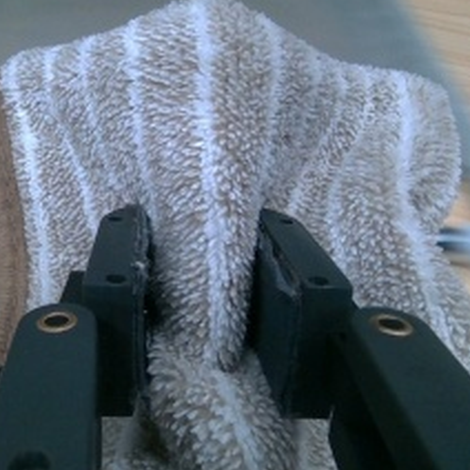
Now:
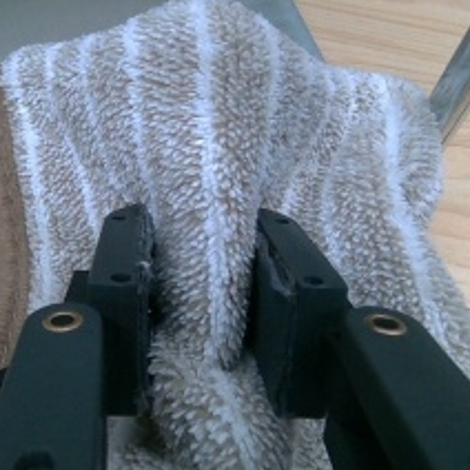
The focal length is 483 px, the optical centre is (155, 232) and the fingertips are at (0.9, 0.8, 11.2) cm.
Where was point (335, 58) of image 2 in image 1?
[456, 81]
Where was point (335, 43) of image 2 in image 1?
[459, 66]
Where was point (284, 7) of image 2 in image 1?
[396, 24]
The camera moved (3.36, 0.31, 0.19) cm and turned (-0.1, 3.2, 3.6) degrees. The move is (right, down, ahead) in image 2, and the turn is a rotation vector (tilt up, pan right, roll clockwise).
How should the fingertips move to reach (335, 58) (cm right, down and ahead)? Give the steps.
Same point in image 1: (456, 81)
Lens distortion: small
Without the rotation = (456, 81) rotated by (0.1, -3.2, -3.6) degrees = (410, 68)
Parallax in x = 410 - 335 = 75 px
Pixels from centre = 410 - 155 = 255 px
Depth = (focal length * move right - pixels from centre * move ahead) / parallax = (483 * 3.36 - 255 * 0.19) / 75 = (1622.88 - 48.45) / 75 = 1574.43 / 75 = 21.0 cm
Right of the camera = (x - centre x) * depth / focal length = (335 - 155) * 21.0 / 483 = 7.8 cm
Down from the camera = (y - centre y) * depth / focal length = (58 - 232) * 21.0 / 483 = -7.6 cm
Offset = (right, down, depth) - fingertips = (7.8, -7.6, 21.0) - (0.9, 0.8, 11.2) = (6.9, -8.4, 9.8) cm
Would closing now pinch that exact spot? no
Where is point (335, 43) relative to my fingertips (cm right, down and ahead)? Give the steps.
Same point in image 1: (459, 66)
Lens distortion: small
Without the rotation = (459, 66) rotated by (0.1, -3.2, -3.6) degrees = (412, 53)
Parallax in x = 412 - 335 = 77 px
Pixels from centre = 412 - 155 = 257 px
Depth = (focal length * move right - pixels from centre * move ahead) / parallax = (483 * 3.36 - 257 * 0.19) / 77 = (1622.88 - 48.83) / 77 = 1574.05 / 77 = 20.4 cm
Right of the camera = (x - centre x) * depth / focal length = (335 - 155) * 20.4 / 483 = 7.6 cm
Down from the camera = (y - centre y) * depth / focal length = (43 - 232) * 20.4 / 483 = -8.0 cm
Offset = (right, down, depth) - fingertips = (7.6, -8.0, 20.4) - (0.9, 0.8, 11.2) = (6.7, -8.8, 9.2) cm
Would closing now pinch that exact spot? no
